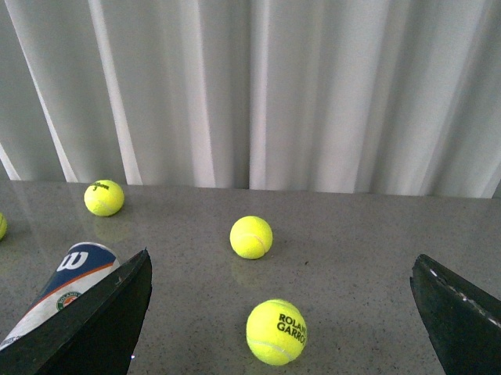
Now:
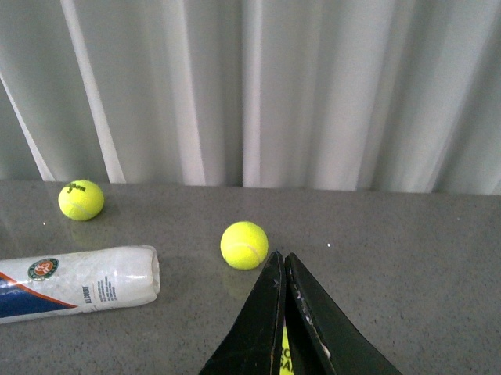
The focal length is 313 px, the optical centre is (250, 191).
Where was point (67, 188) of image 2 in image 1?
[93, 186]
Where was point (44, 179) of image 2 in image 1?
[68, 180]
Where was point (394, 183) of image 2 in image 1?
[390, 186]
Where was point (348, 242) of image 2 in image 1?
[346, 237]
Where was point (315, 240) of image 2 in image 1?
[316, 235]
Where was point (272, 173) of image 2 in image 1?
[277, 176]
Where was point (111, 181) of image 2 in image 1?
[129, 183]
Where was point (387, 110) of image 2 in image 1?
[382, 119]
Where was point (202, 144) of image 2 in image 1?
[213, 149]
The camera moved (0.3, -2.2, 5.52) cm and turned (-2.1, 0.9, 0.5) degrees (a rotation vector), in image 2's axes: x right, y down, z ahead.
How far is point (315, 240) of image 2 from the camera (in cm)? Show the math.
Same point in image 1: (316, 235)
Lens distortion: small
Without the rotation = (316, 235) rotated by (2.1, -0.9, -0.5) degrees = (311, 223)
Disparity in y = 223 - 240 = -17 px
Pixels from centre = 223 - 191 = 32 px
Depth = (focal length * move down - pixels from centre * move ahead) / disparity = (313 * (-2.2) - 32 * 5.52) / (-17) = (-688.6 - 176.64) / (-17) = -865.24 / (-17) = 50.9 cm
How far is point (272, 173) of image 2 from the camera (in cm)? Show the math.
Same point in image 1: (277, 176)
Lens distortion: small
Without the rotation = (277, 176) rotated by (2.1, -0.9, -0.5) degrees = (272, 164)
Disparity in y = 164 - 173 = -9 px, too small to triangulate
Estimated depth ≈ 63.9 cm
